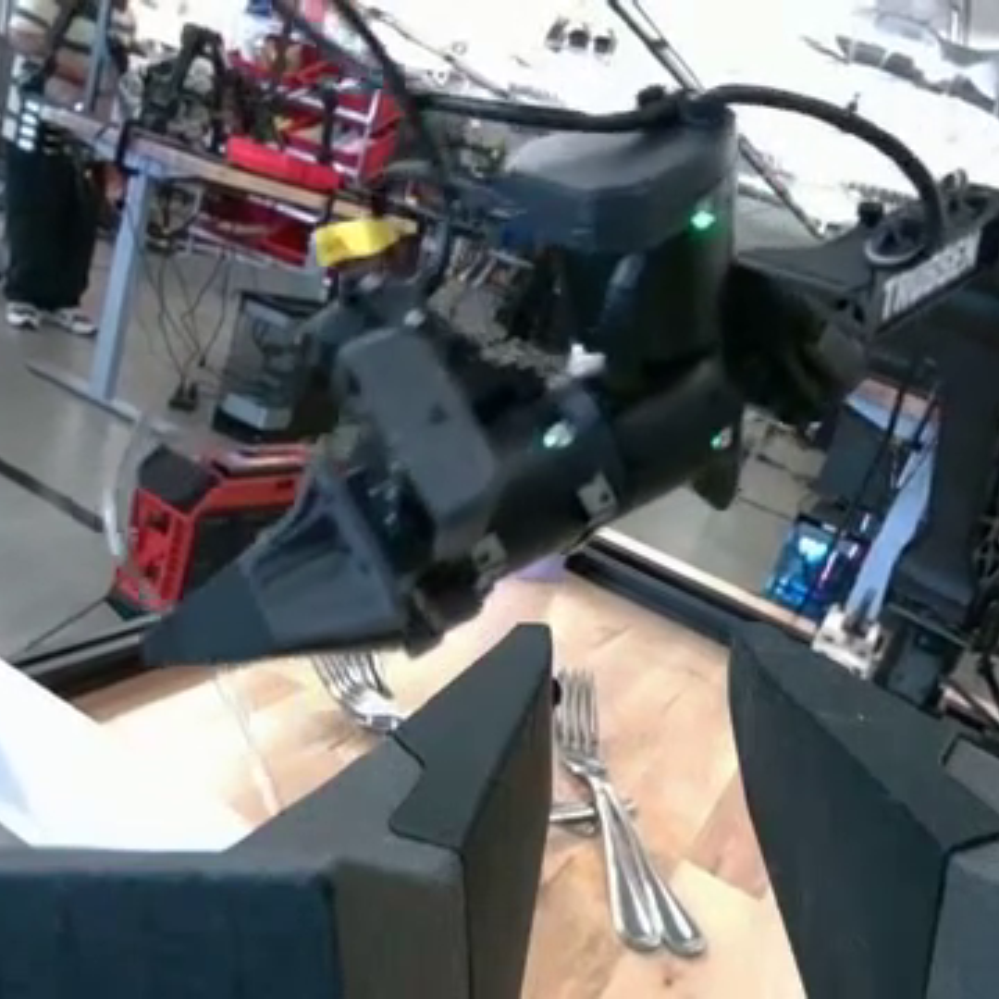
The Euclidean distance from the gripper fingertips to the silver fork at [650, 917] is 360 mm.
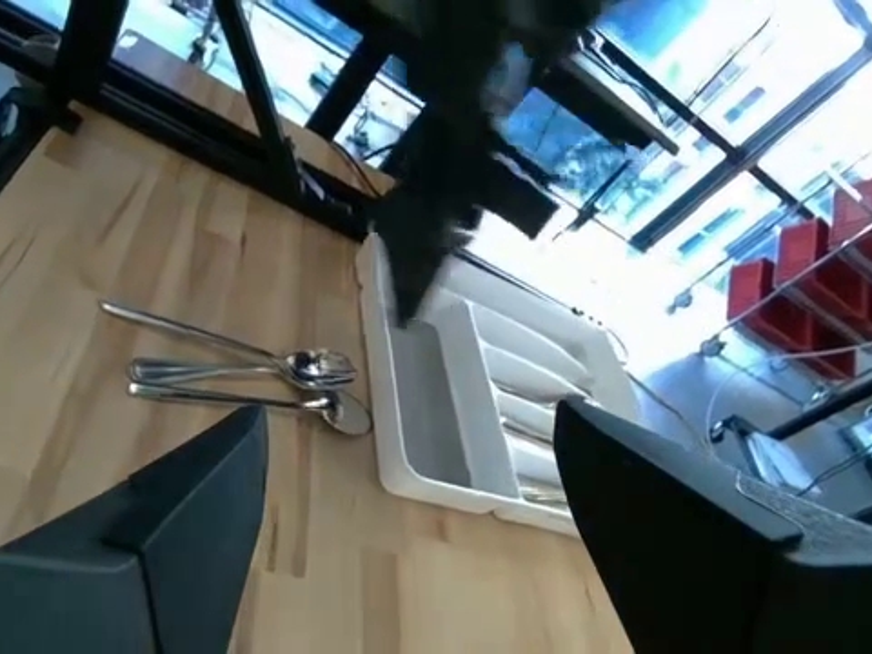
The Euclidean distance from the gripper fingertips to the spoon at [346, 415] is 389 mm.
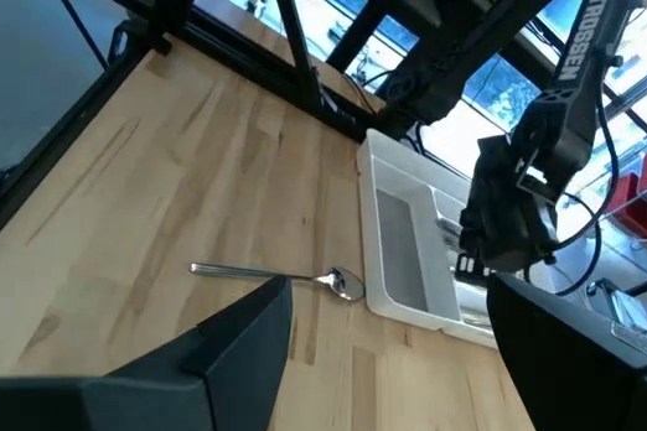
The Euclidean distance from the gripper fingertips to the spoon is 363 mm.
